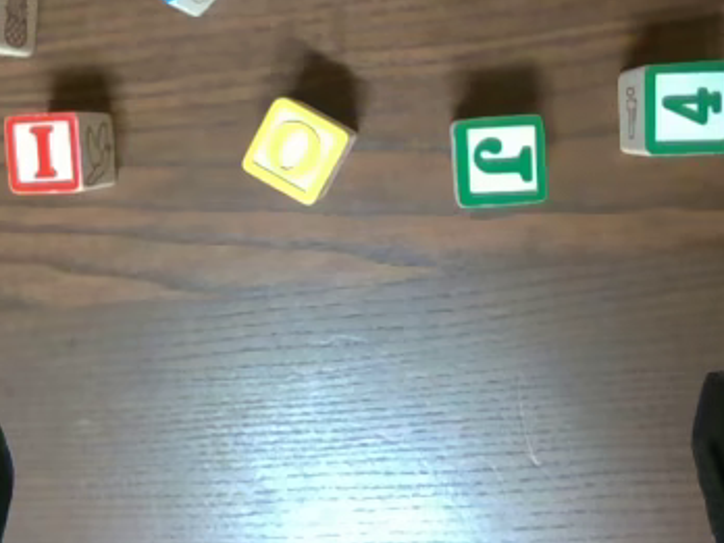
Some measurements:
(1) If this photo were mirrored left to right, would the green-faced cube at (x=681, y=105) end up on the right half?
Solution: no
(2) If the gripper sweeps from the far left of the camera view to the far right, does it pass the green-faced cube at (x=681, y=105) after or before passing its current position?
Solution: after
